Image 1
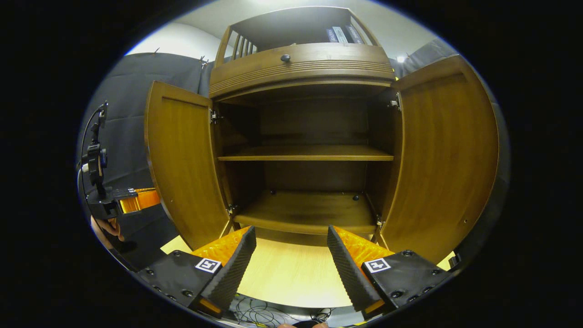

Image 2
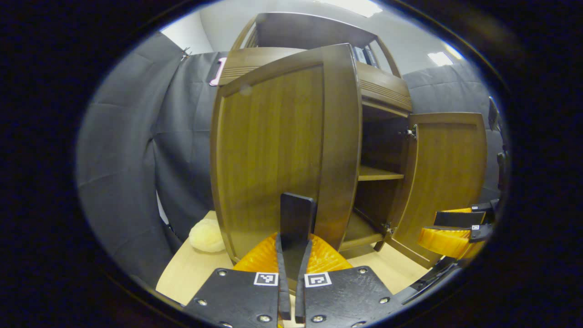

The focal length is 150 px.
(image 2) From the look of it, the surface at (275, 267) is 0.068 m from the camera.
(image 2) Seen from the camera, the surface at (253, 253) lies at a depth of 0.084 m.
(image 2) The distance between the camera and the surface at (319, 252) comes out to 0.083 m.
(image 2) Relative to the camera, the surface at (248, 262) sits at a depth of 0.071 m.
